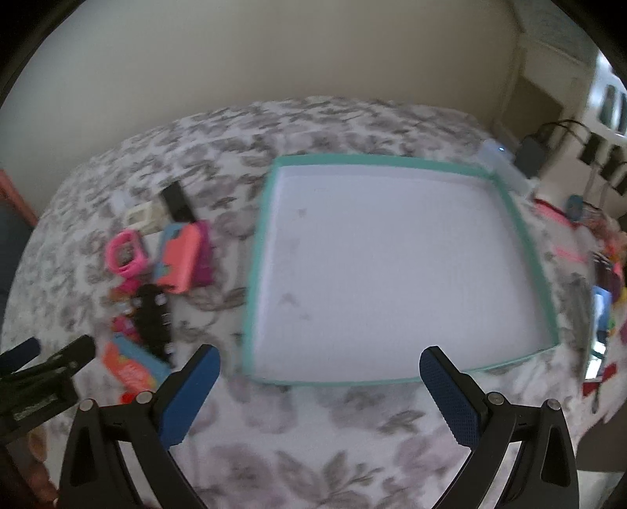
Between the surface at (180, 431) and the surface at (274, 303), the one that comes first in depth is the surface at (180, 431).
Looking at the surface at (214, 445) and the surface at (214, 215), the one further back is the surface at (214, 215).
Of the two, the surface at (345, 203) and the surface at (417, 325), the farther is the surface at (345, 203).
The camera sees the surface at (117, 282) at a depth of 22.5 cm.
